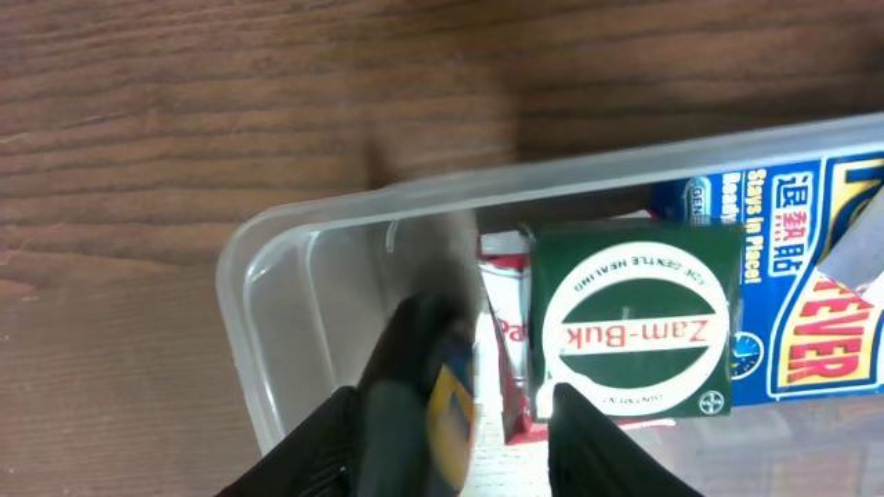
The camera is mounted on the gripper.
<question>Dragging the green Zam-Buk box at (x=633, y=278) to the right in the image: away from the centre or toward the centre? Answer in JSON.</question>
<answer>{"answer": "away from the centre"}</answer>
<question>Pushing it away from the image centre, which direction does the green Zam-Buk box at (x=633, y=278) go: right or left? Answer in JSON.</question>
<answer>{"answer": "right"}</answer>
